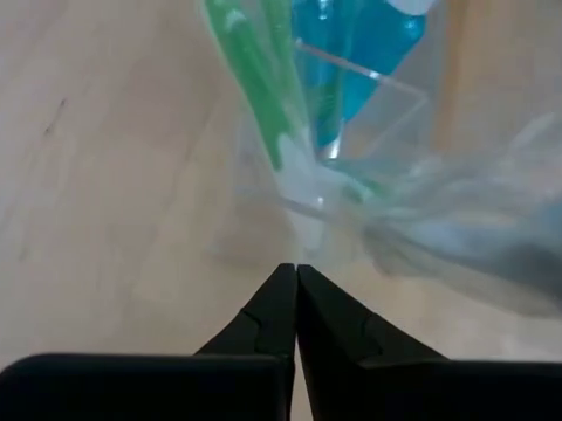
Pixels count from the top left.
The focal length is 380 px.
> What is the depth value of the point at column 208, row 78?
The distance from the camera to the point at column 208, row 78 is 8.2 in.
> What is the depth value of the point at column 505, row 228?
The distance from the camera to the point at column 505, row 228 is 9.3 in.
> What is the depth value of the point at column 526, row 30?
The distance from the camera to the point at column 526, row 30 is 12.2 in.
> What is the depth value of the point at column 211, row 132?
The distance from the camera to the point at column 211, row 132 is 7.7 in.
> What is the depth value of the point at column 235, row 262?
The distance from the camera to the point at column 235, row 262 is 7.0 in.
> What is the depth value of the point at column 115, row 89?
The distance from the camera to the point at column 115, row 89 is 7.4 in.
